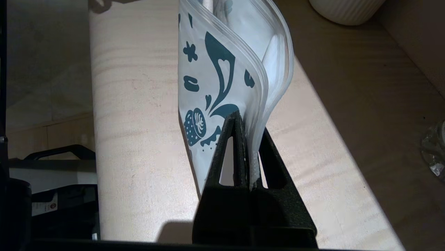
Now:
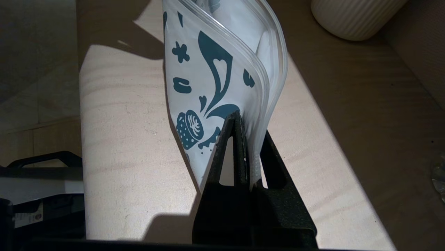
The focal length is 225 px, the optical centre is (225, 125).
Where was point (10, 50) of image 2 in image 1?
[26, 52]
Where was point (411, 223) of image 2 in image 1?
[398, 189]
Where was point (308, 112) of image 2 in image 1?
[302, 89]
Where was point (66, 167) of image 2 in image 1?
[78, 159]
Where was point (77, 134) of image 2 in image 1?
[88, 130]
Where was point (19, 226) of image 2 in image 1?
[35, 214]
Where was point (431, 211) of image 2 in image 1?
[419, 179]
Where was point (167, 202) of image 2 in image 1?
[169, 165]
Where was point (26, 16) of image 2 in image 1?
[40, 19]
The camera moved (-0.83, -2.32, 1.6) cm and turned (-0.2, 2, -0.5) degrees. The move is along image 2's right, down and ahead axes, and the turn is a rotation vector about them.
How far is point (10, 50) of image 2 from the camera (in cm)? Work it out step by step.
Same point in image 1: (26, 52)
Lens distortion: too large to triangulate
Estimated depth: about 104.7 cm
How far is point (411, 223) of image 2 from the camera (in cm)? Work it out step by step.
Same point in image 1: (398, 189)
Lens distortion: small
Corrected for the turn = (398, 189) rotated by (0.2, -2, 0.5) degrees = (385, 188)
Parallax in y = 188 - 223 = -35 px
Pixels from centre = 188 - 125 = 63 px
Depth = (focal length * move down - pixels from centre * move ahead) / parallax = (225 * (-2.32) - 63 * 1.6) / (-35) = (-522 - 100.8) / (-35) = -622.8 / (-35) = 17.8 cm
